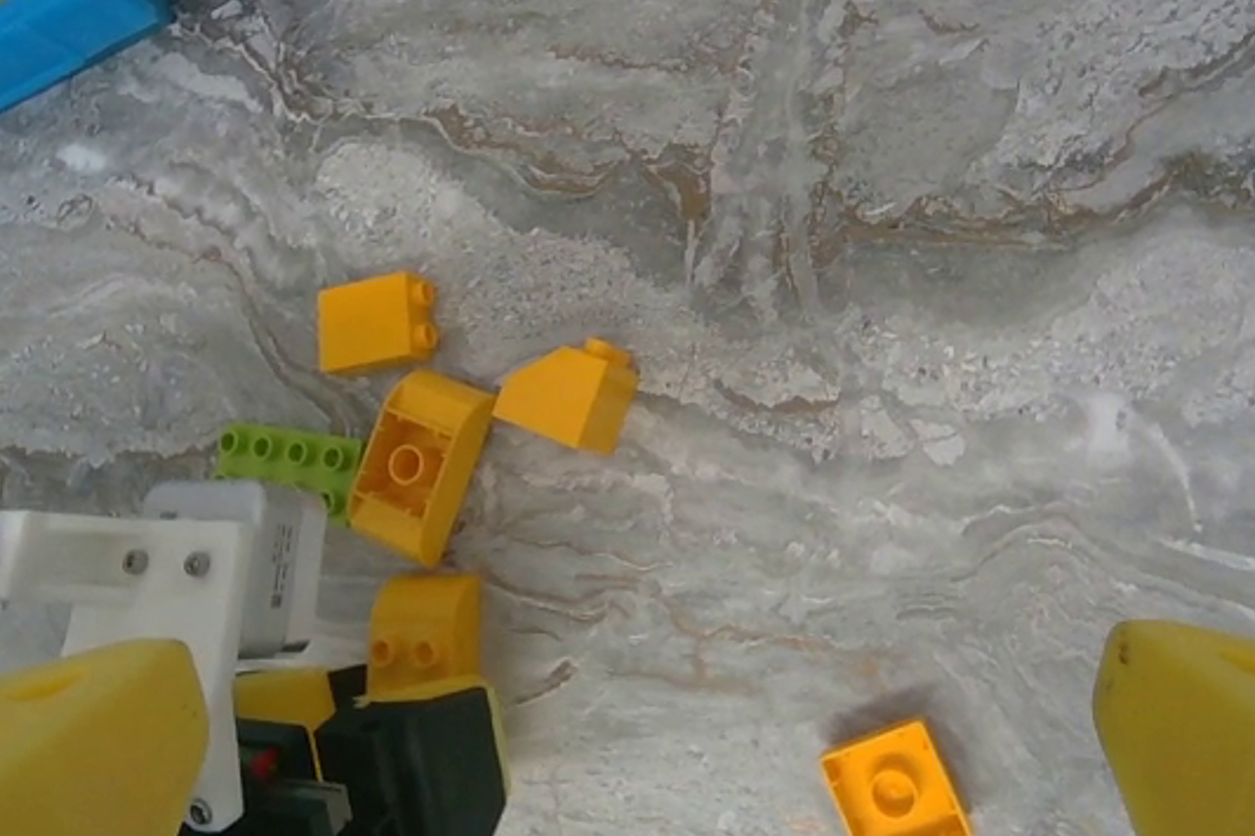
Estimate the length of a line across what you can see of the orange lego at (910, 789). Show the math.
Physical size ≈ 3.1 cm
Edge pixels: (844, 817), (948, 774)
Size in the image = √((948 - 844)² + (817 - 774)²) = 113 px
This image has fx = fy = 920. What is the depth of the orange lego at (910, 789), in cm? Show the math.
Distance from the camera = focal length · physical size / size in the image = 920 · 3.1 / 113 = 25.2 cm
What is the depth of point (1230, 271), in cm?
26.0
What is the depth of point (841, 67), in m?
0.311
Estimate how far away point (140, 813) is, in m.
0.084
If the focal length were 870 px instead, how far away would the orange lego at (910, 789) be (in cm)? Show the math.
Distance from the camera = focal length · physical size / size in the image = 870 · 3.1 / 113 = 23.9 cm
